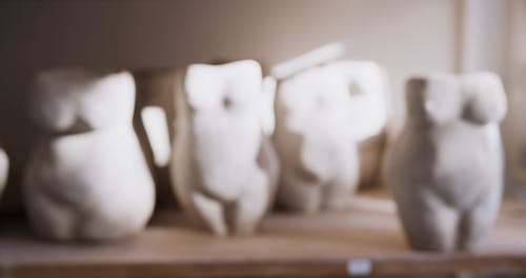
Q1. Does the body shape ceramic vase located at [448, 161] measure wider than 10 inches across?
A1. No

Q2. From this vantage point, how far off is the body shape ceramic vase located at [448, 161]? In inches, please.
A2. 40.8

